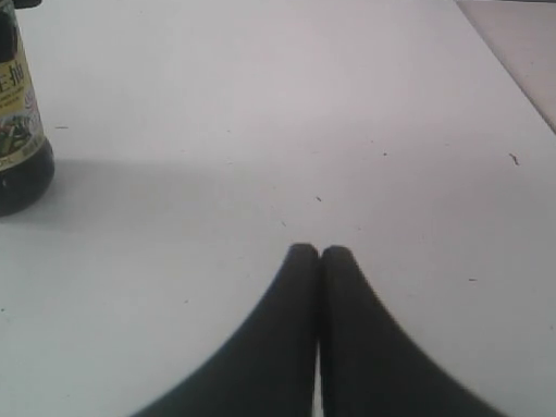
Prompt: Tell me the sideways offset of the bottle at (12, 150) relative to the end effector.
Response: The sideways correction needed to align the end effector with the bottle at (12, 150) is 18 centimeters left.

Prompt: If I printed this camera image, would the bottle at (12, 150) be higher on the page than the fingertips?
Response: Yes.

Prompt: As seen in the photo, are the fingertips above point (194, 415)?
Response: Yes.

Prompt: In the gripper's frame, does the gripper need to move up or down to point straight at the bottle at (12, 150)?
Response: To aim directly at the bottle at (12, 150), the end effector must shift, in its own frame, down.

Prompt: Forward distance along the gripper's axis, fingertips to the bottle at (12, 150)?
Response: Depth-wise, along the approach, the bottle at (12, 150) lies in front of the fingers by 20 centimeters.

